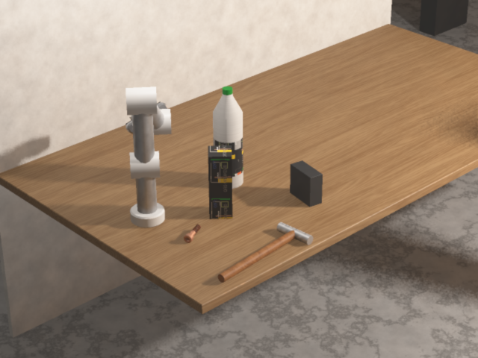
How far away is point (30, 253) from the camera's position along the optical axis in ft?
12.37

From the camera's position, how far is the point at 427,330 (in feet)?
12.70

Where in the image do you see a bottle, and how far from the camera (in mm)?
[230, 131], 3379 mm

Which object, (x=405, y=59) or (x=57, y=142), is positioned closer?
(x=57, y=142)

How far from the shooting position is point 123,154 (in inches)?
144.50

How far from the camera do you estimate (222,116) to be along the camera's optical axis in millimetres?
3362

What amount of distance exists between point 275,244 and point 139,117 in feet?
1.66

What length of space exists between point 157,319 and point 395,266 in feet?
2.97

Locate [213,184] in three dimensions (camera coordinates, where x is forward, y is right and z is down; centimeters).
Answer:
(326.1, -7.1, 1.6)

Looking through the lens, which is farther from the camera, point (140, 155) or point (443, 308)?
point (443, 308)

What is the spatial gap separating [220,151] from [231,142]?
6.16 inches

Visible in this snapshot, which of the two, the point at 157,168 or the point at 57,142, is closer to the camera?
the point at 157,168

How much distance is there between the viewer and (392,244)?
14.260ft

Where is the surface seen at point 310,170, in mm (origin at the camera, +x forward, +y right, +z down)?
(3363, 207, -25)

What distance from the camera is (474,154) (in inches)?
144.01

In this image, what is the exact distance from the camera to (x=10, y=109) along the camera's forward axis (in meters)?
3.51

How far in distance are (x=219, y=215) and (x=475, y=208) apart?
1.61 m

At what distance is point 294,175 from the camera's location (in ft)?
11.14
